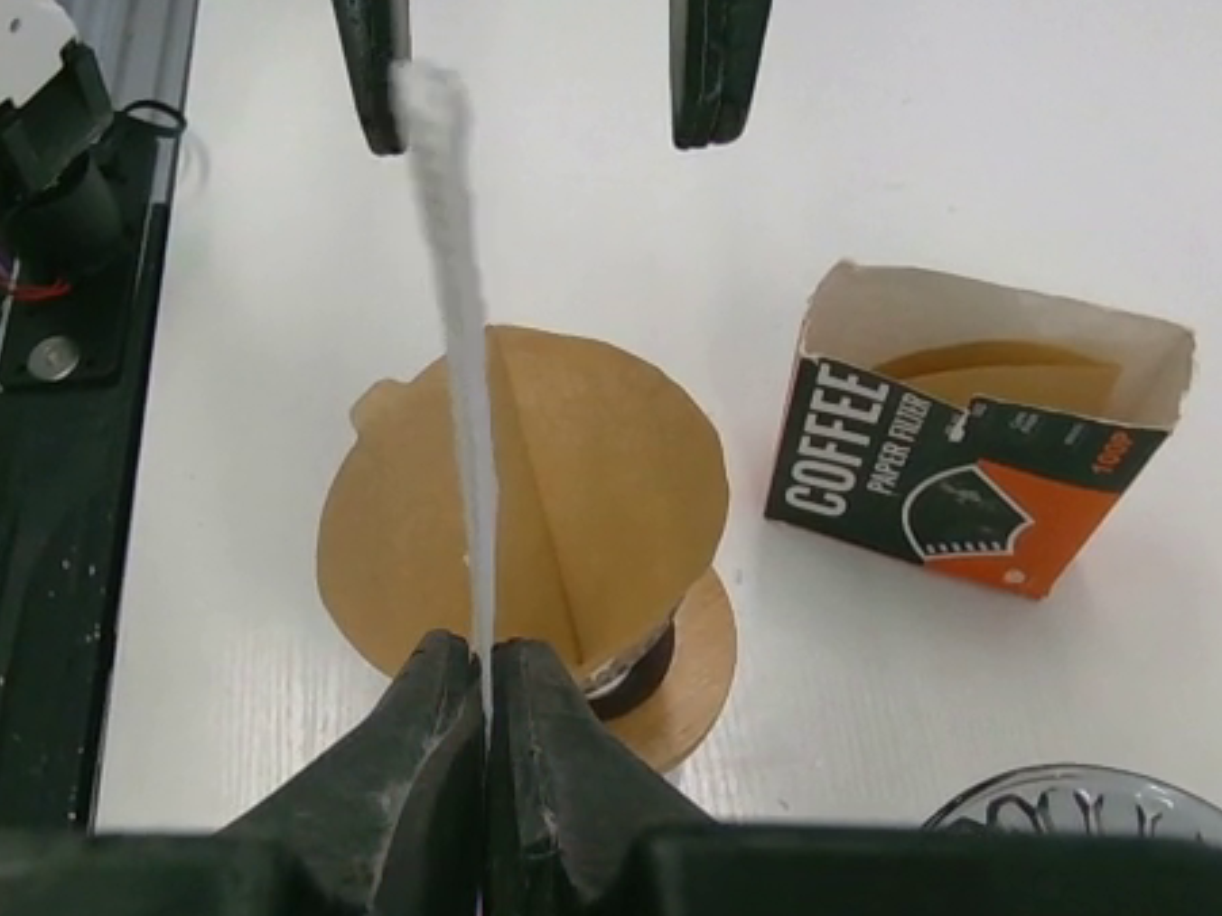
Query: Please work out how wide the box seen at (974, 424) is.
Result: About 13.1 cm.
